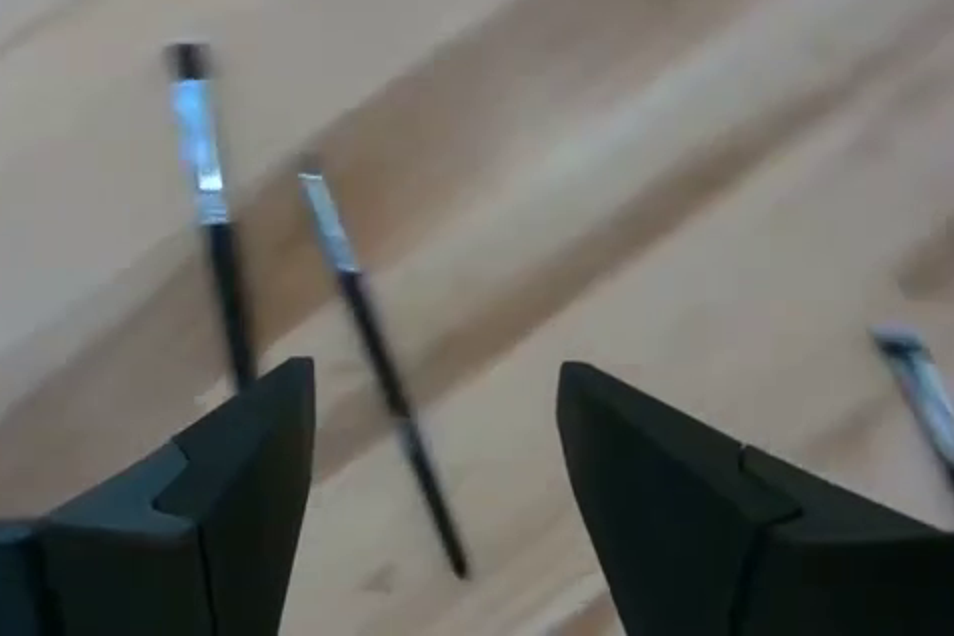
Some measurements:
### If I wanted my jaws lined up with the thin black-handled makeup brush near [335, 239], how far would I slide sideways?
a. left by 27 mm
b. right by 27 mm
a.

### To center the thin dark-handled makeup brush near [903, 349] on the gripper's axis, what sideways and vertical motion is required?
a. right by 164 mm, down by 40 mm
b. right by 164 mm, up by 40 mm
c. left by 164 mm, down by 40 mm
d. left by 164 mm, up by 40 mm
a.

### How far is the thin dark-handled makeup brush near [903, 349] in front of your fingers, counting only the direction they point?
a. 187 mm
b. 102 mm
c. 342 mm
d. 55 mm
b.

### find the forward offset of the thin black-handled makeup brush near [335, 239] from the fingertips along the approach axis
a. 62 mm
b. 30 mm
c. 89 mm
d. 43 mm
c.

